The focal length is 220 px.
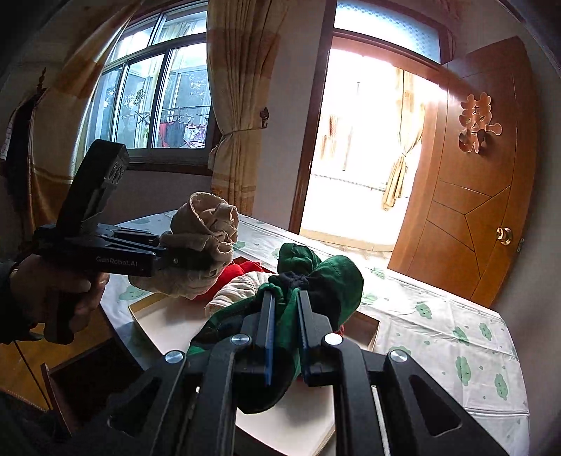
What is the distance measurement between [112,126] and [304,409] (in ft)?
7.397

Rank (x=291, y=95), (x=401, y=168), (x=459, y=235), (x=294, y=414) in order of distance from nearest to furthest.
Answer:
(x=294, y=414)
(x=459, y=235)
(x=291, y=95)
(x=401, y=168)

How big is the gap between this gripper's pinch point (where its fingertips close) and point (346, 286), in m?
0.043

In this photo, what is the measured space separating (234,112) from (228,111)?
0.117ft

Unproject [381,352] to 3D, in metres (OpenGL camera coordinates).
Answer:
(0.155, -0.170, -0.280)

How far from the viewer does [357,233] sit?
267.5cm

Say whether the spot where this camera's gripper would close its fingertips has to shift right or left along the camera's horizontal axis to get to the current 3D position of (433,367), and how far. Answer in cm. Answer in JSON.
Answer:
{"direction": "right", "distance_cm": 24.8}

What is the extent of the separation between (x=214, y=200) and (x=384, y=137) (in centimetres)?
260.8

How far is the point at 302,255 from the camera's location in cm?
15.9

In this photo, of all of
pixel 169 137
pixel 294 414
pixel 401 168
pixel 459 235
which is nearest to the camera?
pixel 294 414

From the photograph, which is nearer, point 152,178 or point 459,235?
point 459,235

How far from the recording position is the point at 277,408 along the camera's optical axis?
0.627 ft

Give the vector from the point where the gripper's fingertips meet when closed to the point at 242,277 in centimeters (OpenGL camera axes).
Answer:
(-5.9, -1.7, -19.5)

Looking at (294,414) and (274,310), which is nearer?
(274,310)

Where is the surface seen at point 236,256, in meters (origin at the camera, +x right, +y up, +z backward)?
(-0.104, -0.032, -0.498)

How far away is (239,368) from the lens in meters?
0.065

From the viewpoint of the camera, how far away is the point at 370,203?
2.503m

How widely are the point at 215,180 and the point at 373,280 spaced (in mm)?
953

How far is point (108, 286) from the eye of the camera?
304 mm

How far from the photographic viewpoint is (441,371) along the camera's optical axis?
234 millimetres

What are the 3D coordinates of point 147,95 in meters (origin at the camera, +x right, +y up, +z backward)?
(-1.088, 1.192, -1.215)

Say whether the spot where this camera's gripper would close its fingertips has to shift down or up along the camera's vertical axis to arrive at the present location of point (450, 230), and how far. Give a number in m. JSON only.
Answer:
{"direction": "up", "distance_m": 0.092}

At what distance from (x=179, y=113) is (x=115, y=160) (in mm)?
1539

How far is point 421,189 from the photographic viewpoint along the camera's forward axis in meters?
1.097

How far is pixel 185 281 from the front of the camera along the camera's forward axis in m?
0.194

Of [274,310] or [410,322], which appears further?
[410,322]

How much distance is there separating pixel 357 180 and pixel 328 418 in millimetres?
2576
